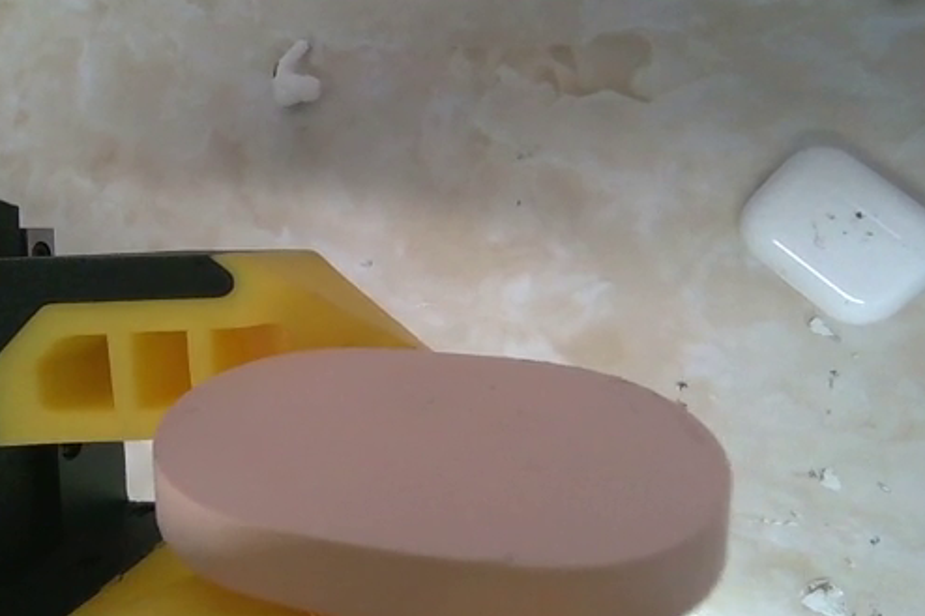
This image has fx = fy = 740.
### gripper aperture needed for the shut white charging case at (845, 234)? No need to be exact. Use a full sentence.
Width-wise, the shut white charging case at (845, 234) comes in at 6 centimetres.

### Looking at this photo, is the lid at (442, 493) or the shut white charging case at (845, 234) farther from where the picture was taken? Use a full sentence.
Comparing how far the lid at (442, 493) and the shut white charging case at (845, 234) are from the camera, the farther is the shut white charging case.

